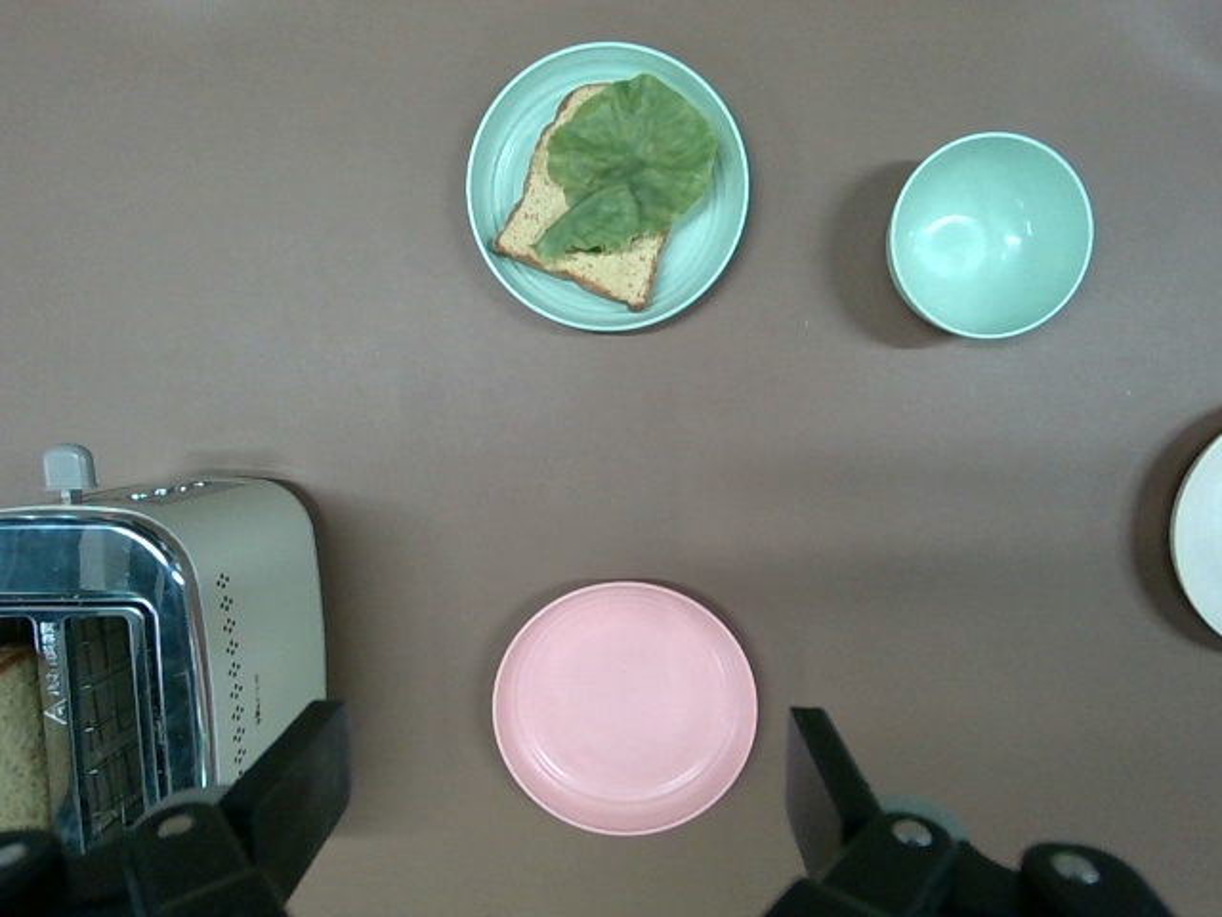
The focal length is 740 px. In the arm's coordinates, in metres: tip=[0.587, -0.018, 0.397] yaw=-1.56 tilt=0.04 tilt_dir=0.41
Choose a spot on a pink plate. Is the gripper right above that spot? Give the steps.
Pink plate: at (625, 688)
Going straight down, the gripper lands at: (612, 521)
Error right in the image ≈ 0.008 m
Error up in the image ≈ -0.130 m
Image right, in the arm's axes = (cos(yaw), sin(yaw)) = (cos(-1.56), sin(-1.56)) = (0.011, -1.000)
Image up, in the arm's axes = (-sin(yaw), cos(yaw)) = (1.000, 0.011)
Move = error right · image right + error up · image up = 0.008 · (0.011, -1.000) + (-0.130) · (1.000, 0.011) = (-0.130, -0.009) m
Goal = tip + move = (0.587, -0.018) + (-0.130, -0.009) = (0.457, -0.027) m
Length of the move = √((-0.130)² + (-0.009)²) = 0.130 m
Lined up (within 0.02 m)? 0.130 ≥ 0.02, so no
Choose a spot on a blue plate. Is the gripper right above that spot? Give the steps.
Blue plate: at (701, 243)
Going straight down, the gripper lands at: (612, 521)
Error right in the image ≈ 0.068 m
Error up in the image ≈ 0.202 m
Image right, in the arm's axes = (cos(yaw), sin(yaw)) = (cos(-1.56), sin(-1.56)) = (0.011, -1.000)
Image up, in the arm's axes = (-sin(yaw), cos(yaw)) = (1.000, 0.011)
Move = error right · image right + error up · image up = 0.068 · (0.011, -1.000) + 0.202 · (1.000, 0.011) = (0.203, -0.066) m
Goal = tip + move = (0.587, -0.018) + (0.203, -0.066) = (0.790, -0.084) m
Length of the move = √(0.203² + (-0.066)²) = 0.213 m
Lined up (within 0.02 m)? 0.213 ≥ 0.02, so no
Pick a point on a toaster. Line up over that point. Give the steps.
Toaster: at (167, 597)
Going straight down, the gripper lands at: (612, 521)
Error right in the image ≈ -0.233 m
Error up in the image ≈ -0.015 m
Image right, in the arm's axes = (cos(yaw), sin(yaw)) = (cos(-1.56), sin(-1.56)) = (0.011, -1.000)
Image up, in the arm's axes = (-sin(yaw), cos(yaw)) = (1.000, 0.011)
Move = error right · image right + error up · image up = -0.233 · (0.011, -1.000) + (-0.015) · (1.000, 0.011) = (-0.018, 0.233) m
Goal = tip + move = (0.587, -0.018) + (-0.018, 0.233) = (0.569, 0.215) m
Length of the move = √((-0.018)² + 0.233²) = 0.234 m
Lined up already (within 0.02 m)? 0.234 ≥ 0.02, so no
